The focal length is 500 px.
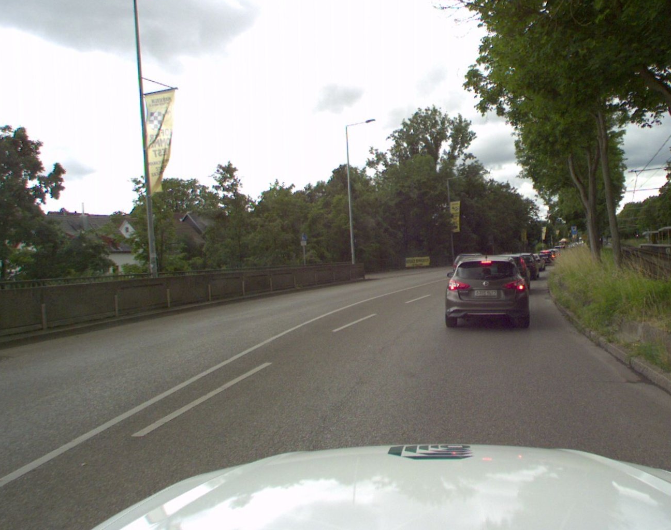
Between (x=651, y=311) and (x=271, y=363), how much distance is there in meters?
6.25

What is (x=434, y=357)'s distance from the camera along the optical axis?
24.3ft

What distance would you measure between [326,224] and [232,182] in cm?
1219

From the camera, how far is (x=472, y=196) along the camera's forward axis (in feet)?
249

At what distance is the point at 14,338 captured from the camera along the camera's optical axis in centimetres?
1061

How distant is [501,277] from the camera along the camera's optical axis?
9828 mm

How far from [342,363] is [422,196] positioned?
50462 millimetres

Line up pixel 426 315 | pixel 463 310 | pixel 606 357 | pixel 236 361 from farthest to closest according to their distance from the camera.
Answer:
1. pixel 426 315
2. pixel 463 310
3. pixel 236 361
4. pixel 606 357

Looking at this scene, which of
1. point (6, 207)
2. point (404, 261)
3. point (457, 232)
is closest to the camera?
point (6, 207)

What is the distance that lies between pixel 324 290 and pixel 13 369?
15789 mm

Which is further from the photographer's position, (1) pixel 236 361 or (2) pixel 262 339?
(2) pixel 262 339

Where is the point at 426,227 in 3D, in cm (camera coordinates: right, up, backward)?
(1068, 416, -5608)

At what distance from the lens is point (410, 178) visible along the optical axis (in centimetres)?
6276

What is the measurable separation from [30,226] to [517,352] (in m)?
18.5

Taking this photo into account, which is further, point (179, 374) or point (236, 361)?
point (236, 361)

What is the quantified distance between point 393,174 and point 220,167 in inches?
1343

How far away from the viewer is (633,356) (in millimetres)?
6088

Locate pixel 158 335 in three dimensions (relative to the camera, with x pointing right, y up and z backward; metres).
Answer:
(-3.55, -1.44, -11.36)

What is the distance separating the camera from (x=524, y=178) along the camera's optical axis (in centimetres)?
3192

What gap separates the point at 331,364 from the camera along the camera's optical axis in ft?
24.2

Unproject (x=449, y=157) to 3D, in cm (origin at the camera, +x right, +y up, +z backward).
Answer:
(1813, 1646, -7578)

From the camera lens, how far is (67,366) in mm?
8359

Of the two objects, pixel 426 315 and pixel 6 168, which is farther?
pixel 6 168
